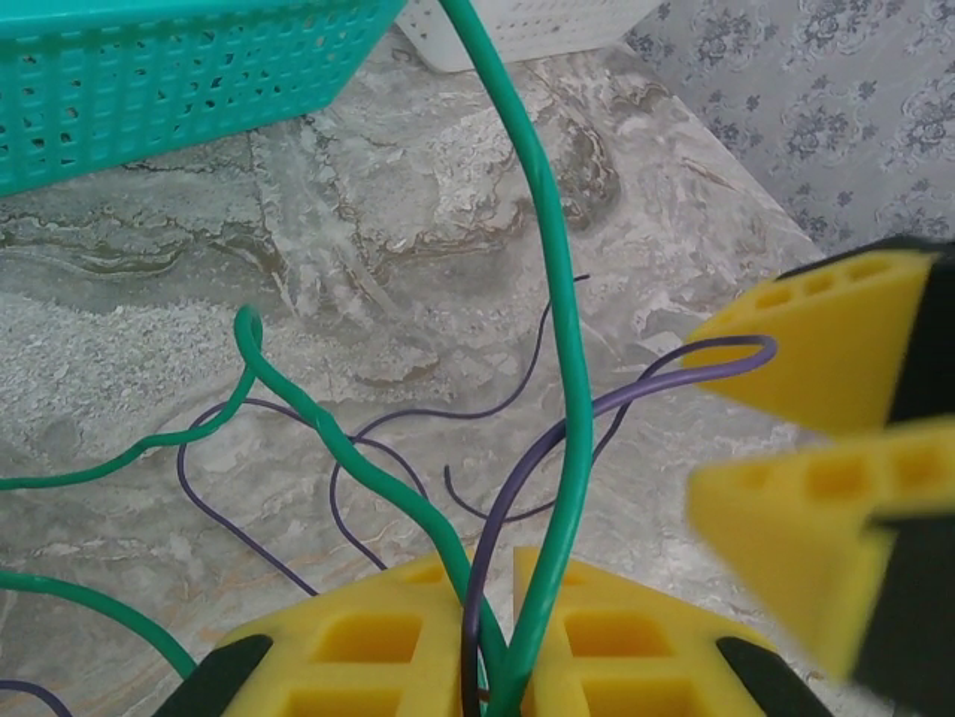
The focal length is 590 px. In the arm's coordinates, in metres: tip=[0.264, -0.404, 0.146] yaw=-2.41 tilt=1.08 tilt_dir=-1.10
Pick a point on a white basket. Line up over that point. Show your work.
White basket: at (525, 29)
Going straight down, the gripper lands at: (493, 579)
Gap right in the image ≈ 0.056 m
Gap up in the image ≈ 0.330 m
Image right, in the arm's axes = (cos(yaw), sin(yaw)) = (cos(-2.41), sin(-2.41)) = (-0.744, -0.668)
Image up, in the arm's axes = (-sin(yaw), cos(yaw)) = (0.668, -0.744)
Move = gap right × image right + gap up × image up = 0.056 × (-0.744, -0.668) + 0.330 × (0.668, -0.744) = (0.179, -0.283) m
New position = tip + move = (0.264, -0.404) + (0.179, -0.283) = (0.443, -0.687) m
Distance to move = √(0.179² + (-0.283)²) = 0.335 m
Already lined up (within 0.02 m)? 0.335 ≥ 0.02, so no
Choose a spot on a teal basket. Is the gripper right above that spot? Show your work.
Teal basket: at (111, 82)
Going straight down, the gripper lands at: (493, 579)
Gap right in the image ≈ -0.105 m
Gap up in the image ≈ 0.151 m
Image right, in the arm's axes = (cos(yaw), sin(yaw)) = (cos(-2.41), sin(-2.41)) = (-0.744, -0.668)
Image up, in the arm's axes = (-sin(yaw), cos(yaw)) = (0.668, -0.744)
Move = gap right × image right + gap up × image up = -0.105 × (-0.744, -0.668) + 0.151 × (0.668, -0.744) = (0.179, -0.042) m
New position = tip + move = (0.264, -0.404) + (0.179, -0.042) = (0.443, -0.446) m
Distance to move = √(0.179² + (-0.042)²) = 0.184 m
Lined up (within 0.02 m)? 0.184 ≥ 0.02, so no
